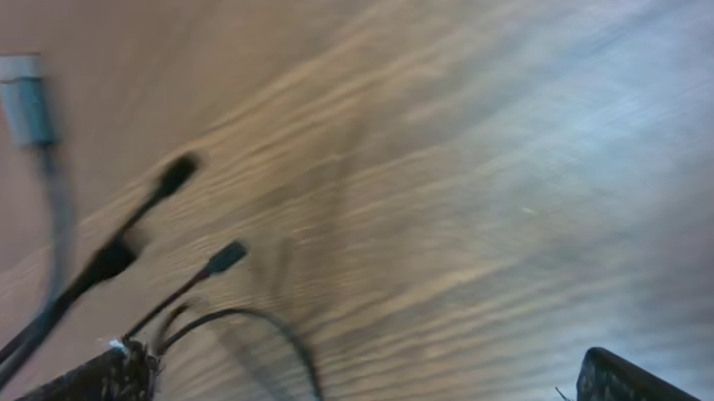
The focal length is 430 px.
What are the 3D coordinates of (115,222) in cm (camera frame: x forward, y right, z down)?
(46.5, -25.9, 2.4)

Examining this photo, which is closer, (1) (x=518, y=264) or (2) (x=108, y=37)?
(1) (x=518, y=264)

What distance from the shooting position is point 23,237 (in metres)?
0.622

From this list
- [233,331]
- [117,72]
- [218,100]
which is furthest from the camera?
[117,72]

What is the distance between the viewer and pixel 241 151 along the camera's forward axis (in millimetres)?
337

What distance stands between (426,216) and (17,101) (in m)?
0.604

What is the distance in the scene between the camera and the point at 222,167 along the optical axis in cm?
35.1

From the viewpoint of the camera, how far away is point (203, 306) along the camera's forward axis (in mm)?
390

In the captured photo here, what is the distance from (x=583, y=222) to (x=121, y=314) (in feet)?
1.571

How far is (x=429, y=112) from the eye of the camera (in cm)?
24.3

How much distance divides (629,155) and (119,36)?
0.442 metres

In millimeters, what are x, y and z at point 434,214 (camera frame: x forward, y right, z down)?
(248, 46, 9)

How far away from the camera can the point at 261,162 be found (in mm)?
326

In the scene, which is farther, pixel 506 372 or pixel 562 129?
pixel 506 372

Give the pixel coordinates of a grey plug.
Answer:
(23, 95)

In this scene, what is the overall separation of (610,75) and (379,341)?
202mm

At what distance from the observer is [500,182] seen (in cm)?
22.4

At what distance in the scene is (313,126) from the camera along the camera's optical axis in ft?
0.961
